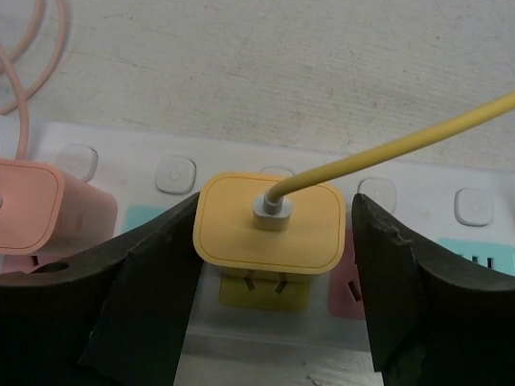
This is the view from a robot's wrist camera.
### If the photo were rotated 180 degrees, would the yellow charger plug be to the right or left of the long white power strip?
right

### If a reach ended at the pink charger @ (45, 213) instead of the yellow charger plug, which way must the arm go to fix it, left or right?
right

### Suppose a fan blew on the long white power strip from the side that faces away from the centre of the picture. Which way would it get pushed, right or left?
left

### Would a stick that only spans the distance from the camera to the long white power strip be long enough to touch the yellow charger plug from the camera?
yes

